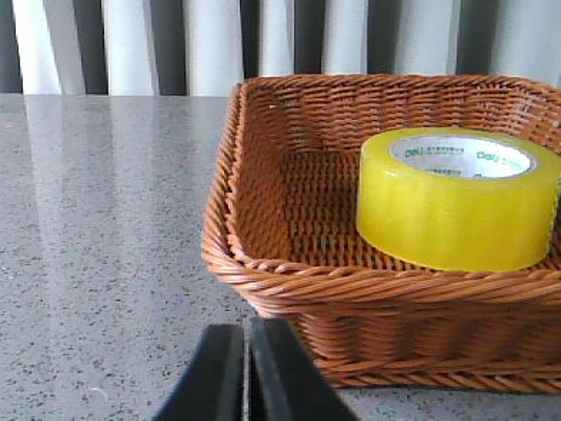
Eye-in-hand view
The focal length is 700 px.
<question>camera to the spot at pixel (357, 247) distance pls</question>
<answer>40.9 centimeters</answer>
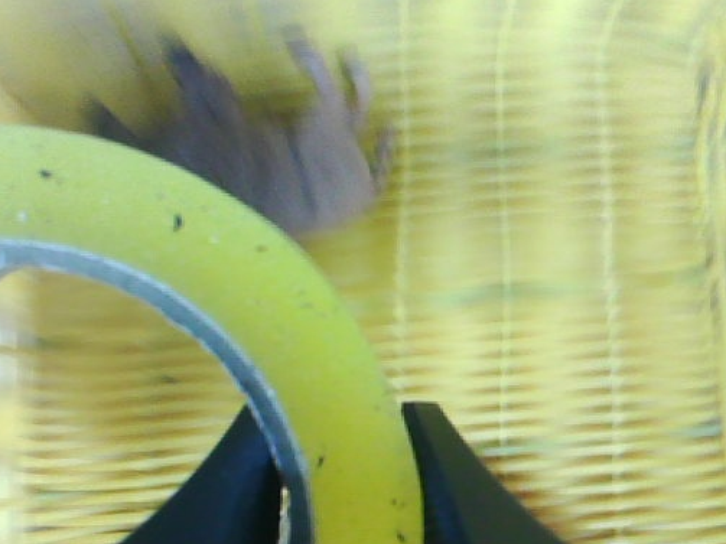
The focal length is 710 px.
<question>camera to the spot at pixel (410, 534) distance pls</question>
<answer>7.8 centimeters</answer>
